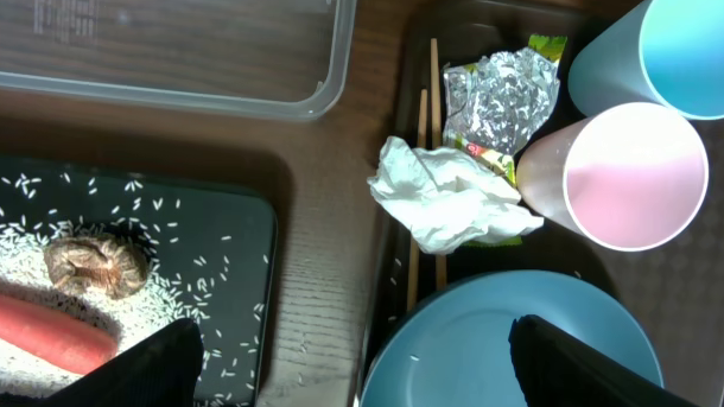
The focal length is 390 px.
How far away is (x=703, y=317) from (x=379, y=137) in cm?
28.2

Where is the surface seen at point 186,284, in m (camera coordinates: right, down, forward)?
(-0.126, 0.058, 0.276)

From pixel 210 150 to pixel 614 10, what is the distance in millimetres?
308

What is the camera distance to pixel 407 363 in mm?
275

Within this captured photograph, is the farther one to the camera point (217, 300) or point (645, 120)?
point (217, 300)

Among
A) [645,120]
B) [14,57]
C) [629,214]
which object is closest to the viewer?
[645,120]

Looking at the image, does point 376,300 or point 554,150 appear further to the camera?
point 376,300

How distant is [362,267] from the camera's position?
0.284m

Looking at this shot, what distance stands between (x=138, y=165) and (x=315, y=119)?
5.14 inches

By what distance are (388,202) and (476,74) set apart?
0.340 ft

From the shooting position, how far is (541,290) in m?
0.253

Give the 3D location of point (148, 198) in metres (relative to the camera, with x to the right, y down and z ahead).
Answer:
(-0.151, -0.003, 0.270)

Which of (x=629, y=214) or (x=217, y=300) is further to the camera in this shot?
(x=217, y=300)

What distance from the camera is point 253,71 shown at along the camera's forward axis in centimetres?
26.9

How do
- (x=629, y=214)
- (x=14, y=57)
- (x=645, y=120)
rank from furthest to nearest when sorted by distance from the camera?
(x=14, y=57), (x=629, y=214), (x=645, y=120)

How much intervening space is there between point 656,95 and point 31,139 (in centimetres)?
39.0

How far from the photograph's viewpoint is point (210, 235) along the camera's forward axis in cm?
27.4

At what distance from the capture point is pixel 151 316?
0.905 feet

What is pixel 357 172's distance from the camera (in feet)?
0.914

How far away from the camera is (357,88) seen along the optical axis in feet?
0.898

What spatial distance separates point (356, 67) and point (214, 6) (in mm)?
107

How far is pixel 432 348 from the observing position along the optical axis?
0.926 ft

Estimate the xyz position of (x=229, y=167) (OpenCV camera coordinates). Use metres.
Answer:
(-0.095, -0.025, 0.274)
